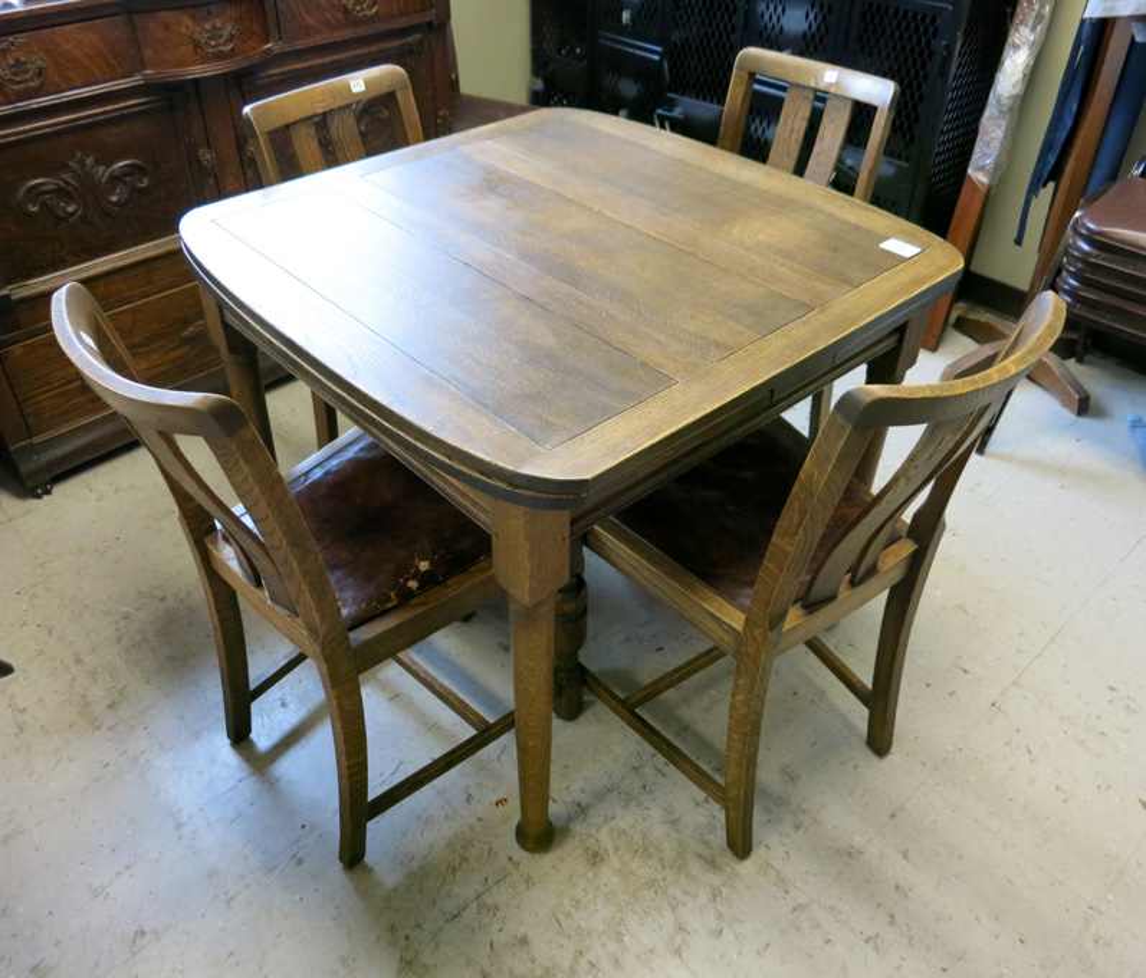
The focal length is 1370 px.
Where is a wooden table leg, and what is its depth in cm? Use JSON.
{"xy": [532, 646], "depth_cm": 188.8}
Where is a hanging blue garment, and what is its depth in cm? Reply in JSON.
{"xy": [1064, 115], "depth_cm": 293.5}
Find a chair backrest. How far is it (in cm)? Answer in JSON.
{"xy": [187, 483], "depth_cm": 175.3}
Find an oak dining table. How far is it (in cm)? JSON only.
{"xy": [560, 328], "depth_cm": 190.8}
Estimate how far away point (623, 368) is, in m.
1.829
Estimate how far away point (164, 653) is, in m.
2.486
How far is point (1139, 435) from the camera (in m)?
3.029
